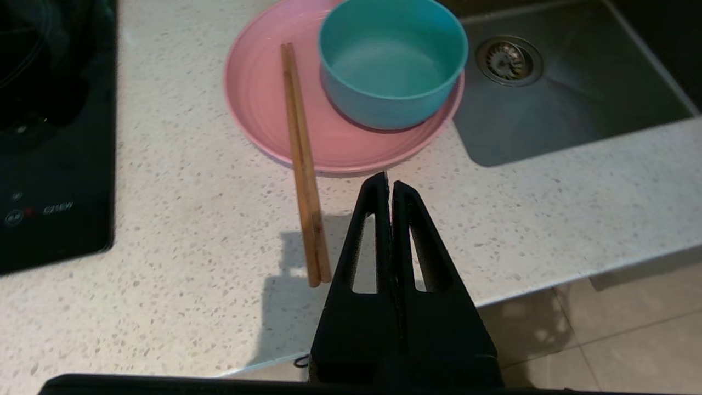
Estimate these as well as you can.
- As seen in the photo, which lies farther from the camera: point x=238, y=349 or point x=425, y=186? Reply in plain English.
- That's point x=425, y=186.
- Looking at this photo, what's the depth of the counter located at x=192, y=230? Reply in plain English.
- I'd estimate 280 mm.
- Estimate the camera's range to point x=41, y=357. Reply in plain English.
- Roughly 244 mm from the viewpoint.
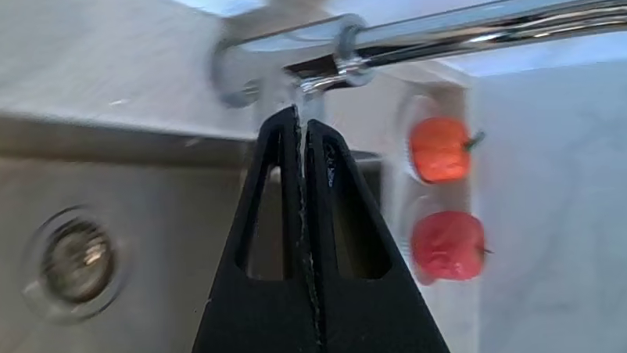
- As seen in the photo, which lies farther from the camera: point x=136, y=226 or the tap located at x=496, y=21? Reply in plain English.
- That's point x=136, y=226.
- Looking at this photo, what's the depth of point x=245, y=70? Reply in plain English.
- I'd estimate 392 mm.
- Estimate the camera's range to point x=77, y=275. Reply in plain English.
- Roughly 480 mm from the viewpoint.
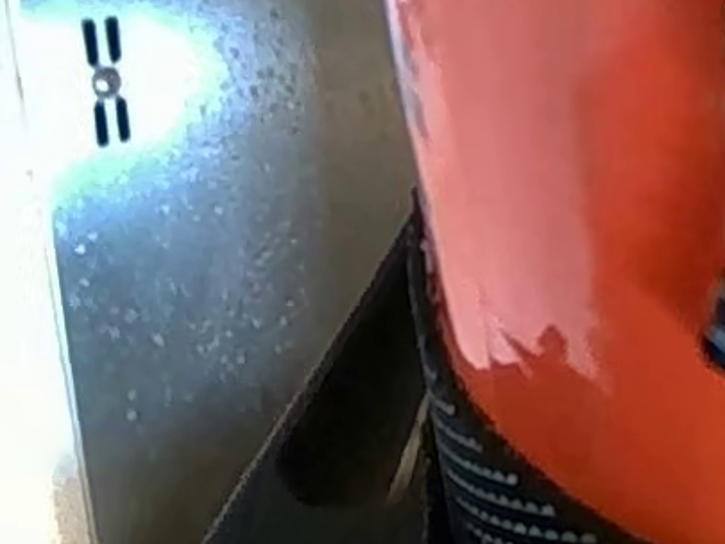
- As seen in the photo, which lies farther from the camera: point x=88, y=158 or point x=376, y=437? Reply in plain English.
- That's point x=88, y=158.
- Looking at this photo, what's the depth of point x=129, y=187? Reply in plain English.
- I'd estimate 485 mm.
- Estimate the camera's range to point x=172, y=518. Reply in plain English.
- Roughly 550 mm from the viewpoint.
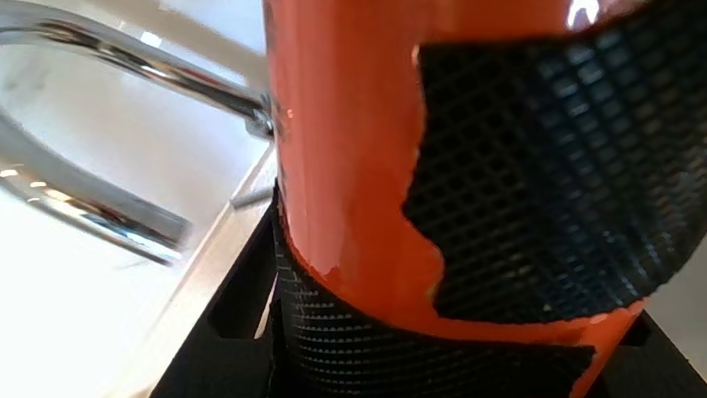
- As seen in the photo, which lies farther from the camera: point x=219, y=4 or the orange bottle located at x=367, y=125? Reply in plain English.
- That's point x=219, y=4.
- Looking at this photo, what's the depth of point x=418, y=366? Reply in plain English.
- I'd estimate 69 mm.
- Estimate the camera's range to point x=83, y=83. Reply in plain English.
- Roughly 417 mm from the viewpoint.
